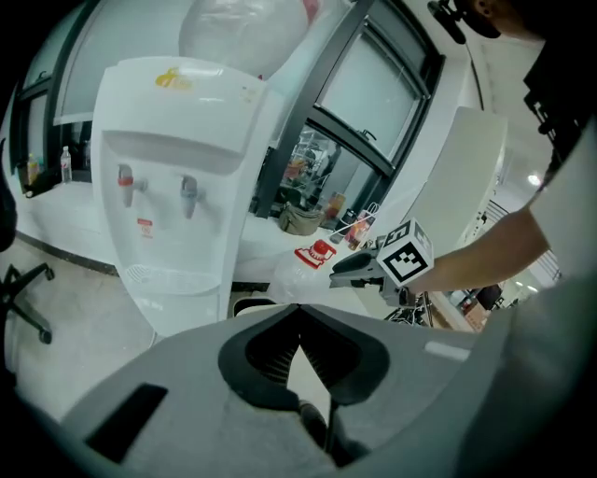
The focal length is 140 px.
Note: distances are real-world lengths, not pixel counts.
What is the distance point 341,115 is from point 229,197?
0.919 m

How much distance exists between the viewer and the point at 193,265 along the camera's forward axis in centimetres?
28.5

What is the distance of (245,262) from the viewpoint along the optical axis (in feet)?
2.254

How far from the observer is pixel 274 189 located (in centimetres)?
78.1

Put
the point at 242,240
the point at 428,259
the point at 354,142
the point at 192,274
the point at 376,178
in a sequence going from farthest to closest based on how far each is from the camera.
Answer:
the point at 376,178 > the point at 354,142 > the point at 242,240 > the point at 192,274 > the point at 428,259

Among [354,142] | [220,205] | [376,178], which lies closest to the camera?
[220,205]

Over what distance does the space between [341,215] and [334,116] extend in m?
0.951

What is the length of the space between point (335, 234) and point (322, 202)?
470mm

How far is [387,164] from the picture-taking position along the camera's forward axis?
973 millimetres

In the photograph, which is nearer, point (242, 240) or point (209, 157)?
point (209, 157)

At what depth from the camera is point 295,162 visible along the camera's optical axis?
3.125 ft

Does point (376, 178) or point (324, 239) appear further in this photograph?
point (376, 178)

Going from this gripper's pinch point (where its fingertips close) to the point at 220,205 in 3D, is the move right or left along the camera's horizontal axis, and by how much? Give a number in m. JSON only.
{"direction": "left", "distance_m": 0.150}

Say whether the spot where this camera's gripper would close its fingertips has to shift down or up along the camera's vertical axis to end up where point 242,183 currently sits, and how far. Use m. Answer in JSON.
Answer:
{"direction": "up", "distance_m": 0.137}

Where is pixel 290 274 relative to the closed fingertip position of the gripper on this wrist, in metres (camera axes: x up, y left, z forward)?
(-0.103, 0.041, 0.469)

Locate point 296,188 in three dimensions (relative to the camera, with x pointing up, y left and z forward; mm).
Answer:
(403, 18, 1125)

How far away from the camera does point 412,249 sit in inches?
6.71

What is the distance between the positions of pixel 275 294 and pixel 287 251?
0.228 metres

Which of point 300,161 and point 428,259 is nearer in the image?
point 428,259

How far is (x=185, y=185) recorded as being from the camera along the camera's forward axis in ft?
0.516

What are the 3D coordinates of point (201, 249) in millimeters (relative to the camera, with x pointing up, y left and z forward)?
(-28, 213, 272)

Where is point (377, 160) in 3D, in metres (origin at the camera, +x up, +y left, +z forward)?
(0.589, -0.605, 0.919)

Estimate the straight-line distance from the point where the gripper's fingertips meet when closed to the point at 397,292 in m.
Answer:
0.206

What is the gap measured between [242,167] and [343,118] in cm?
90.5

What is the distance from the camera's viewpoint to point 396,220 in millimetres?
990

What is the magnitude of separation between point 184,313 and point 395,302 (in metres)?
0.553

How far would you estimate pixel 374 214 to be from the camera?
0.971 m
